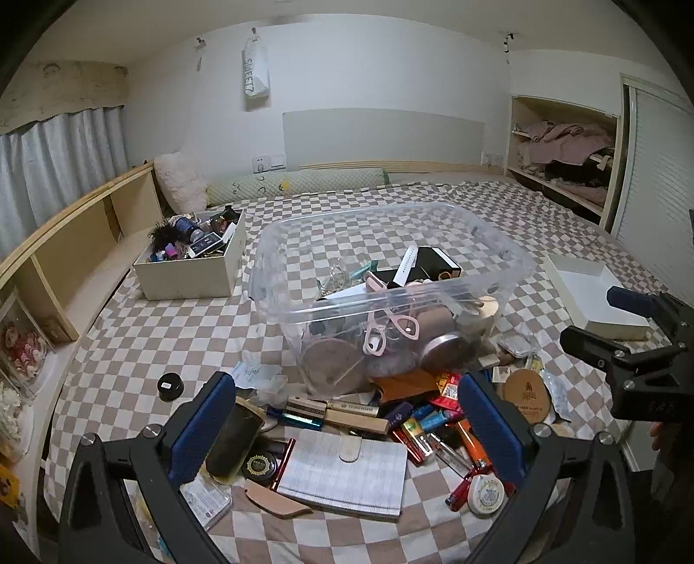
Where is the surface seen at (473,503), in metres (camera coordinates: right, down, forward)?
(0.157, 0.251, 0.222)

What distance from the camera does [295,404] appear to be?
351mm

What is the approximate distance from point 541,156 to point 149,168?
6.605 feet

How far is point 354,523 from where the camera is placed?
0.23 m

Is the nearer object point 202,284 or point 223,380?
point 223,380

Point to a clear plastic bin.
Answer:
[512, 264]

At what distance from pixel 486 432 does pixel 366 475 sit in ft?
0.85

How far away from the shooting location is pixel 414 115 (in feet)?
3.51

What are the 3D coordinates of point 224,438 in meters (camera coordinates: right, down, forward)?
(-0.145, 0.172, 0.267)

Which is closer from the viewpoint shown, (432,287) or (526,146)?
(432,287)

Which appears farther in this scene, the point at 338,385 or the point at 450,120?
the point at 450,120

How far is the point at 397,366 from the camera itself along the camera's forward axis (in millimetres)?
357

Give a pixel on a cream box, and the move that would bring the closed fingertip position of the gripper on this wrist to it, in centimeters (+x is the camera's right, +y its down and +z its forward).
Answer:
(191, 278), offset (-36.7, -8.0, 43.7)

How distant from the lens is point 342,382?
36.8 cm

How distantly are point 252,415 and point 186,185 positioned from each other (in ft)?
3.37

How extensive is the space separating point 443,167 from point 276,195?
88.4 centimetres

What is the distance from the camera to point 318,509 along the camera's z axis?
24.2cm

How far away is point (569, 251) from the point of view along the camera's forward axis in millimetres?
738

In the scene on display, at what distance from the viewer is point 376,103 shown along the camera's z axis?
103.0 centimetres

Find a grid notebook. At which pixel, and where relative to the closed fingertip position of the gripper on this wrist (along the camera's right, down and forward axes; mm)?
[342,472], offset (-2, 183, 149)
